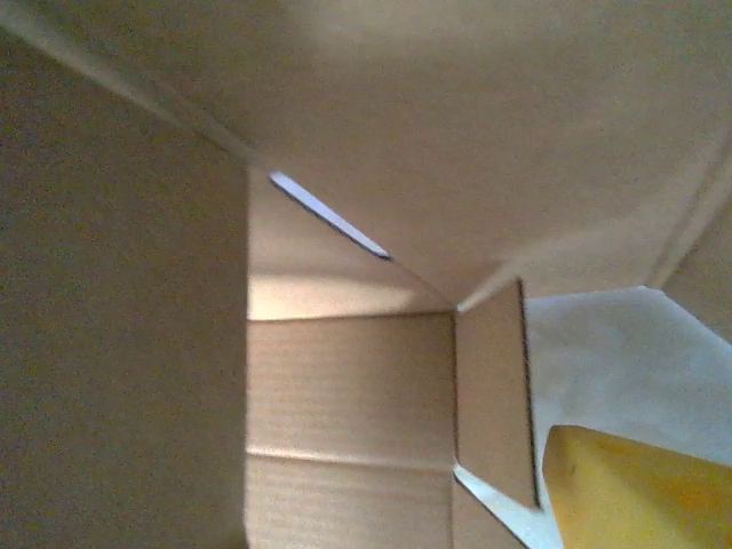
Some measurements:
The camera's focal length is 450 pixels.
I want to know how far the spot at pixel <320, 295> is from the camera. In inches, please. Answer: 5.2 in
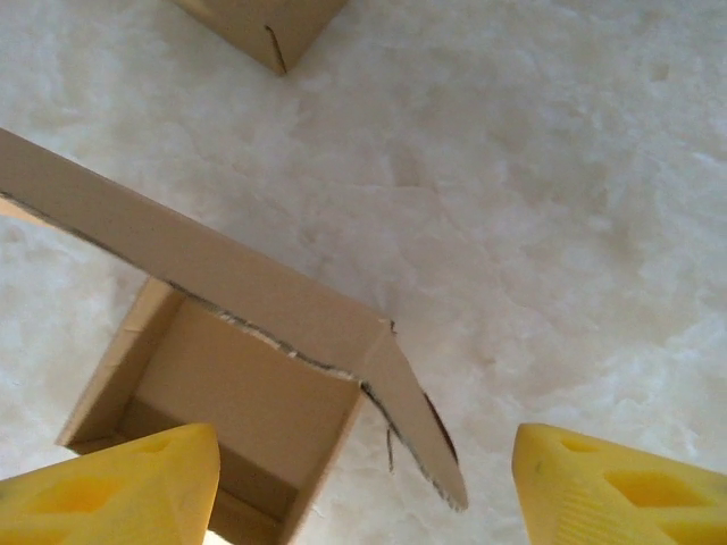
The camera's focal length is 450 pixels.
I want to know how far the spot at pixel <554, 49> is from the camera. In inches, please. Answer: 13.5 in
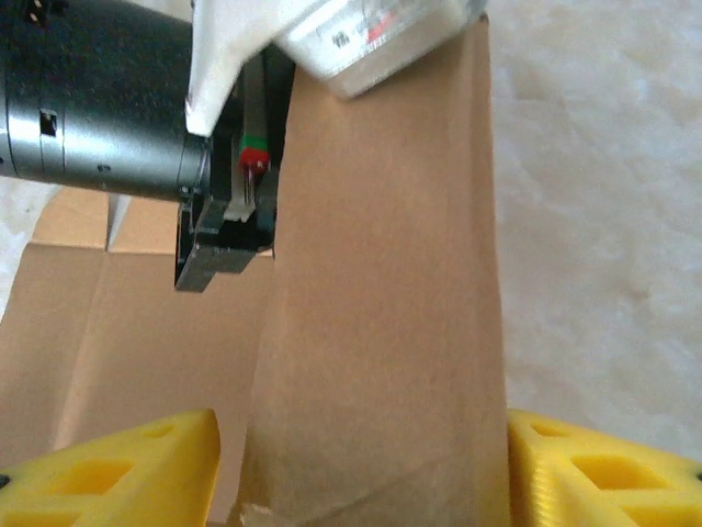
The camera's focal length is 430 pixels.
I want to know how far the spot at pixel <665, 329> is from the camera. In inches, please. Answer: 8.8 in
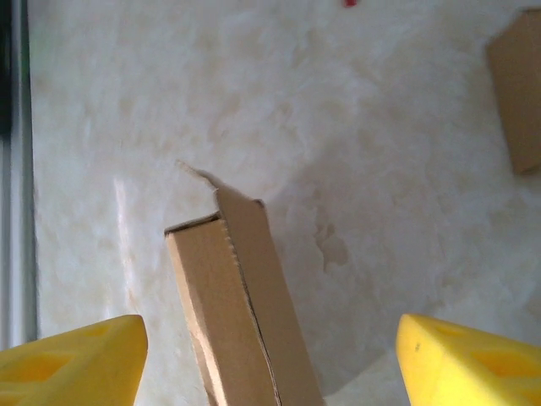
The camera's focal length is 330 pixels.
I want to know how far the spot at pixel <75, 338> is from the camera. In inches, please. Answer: 3.0 in
